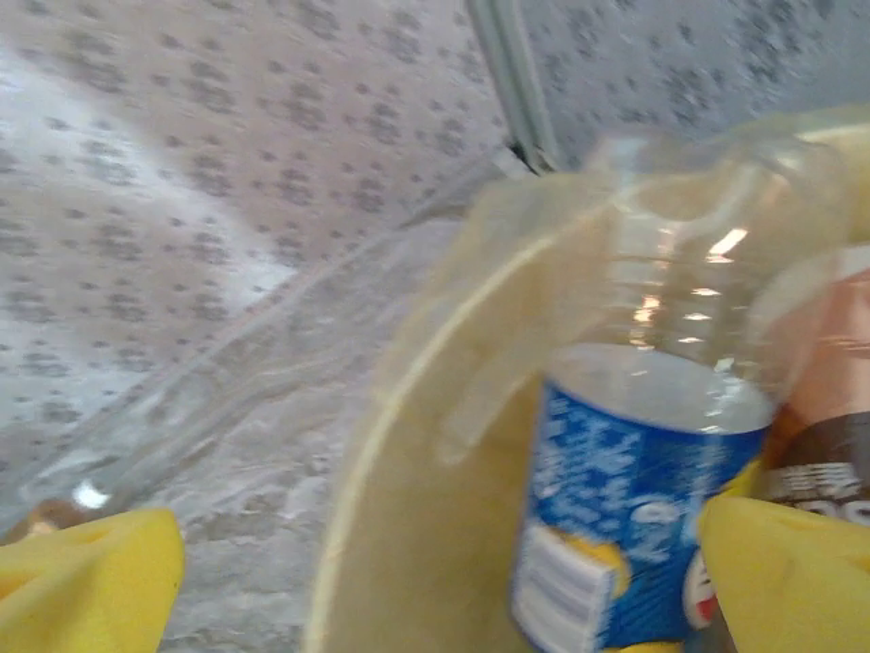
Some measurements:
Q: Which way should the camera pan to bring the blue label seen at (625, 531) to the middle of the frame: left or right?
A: right
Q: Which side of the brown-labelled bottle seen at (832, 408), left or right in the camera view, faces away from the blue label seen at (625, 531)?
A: right
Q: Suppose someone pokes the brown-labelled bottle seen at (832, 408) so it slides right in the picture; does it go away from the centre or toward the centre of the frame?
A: away from the centre
